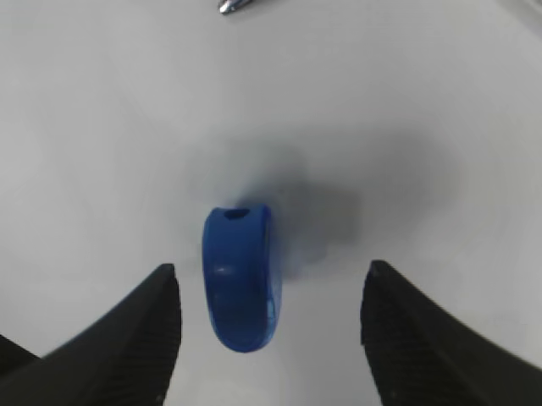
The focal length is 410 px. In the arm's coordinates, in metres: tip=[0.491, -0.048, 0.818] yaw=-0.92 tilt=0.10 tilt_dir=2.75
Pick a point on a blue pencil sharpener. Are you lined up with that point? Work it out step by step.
Blue pencil sharpener: at (240, 276)
Going straight down, the gripper lands at: (268, 274)
Error right in the picture ~ -0.008 m
Error up in the picture ~ 0.003 m
Picture right, in the arm's axes = (cos(yaw), sin(yaw)) = (cos(-0.92), sin(-0.92)) = (0.606, -0.796)
Picture up, in the arm's axes = (-sin(yaw), cos(yaw)) = (0.796, 0.606)
Move = error right * picture right + error up * picture up = -0.008 * (0.606, -0.796) + 0.003 * (0.796, 0.606) = (-0.002, 0.008) m
New position = tip + move = (0.491, -0.048) + (-0.002, 0.008) = (0.489, -0.040) m
Distance to move = sqrt((-0.002)**2 + 0.008**2) = 0.008 m
Lined up (within 0.02 m)? 0.008 < 0.02, so yes
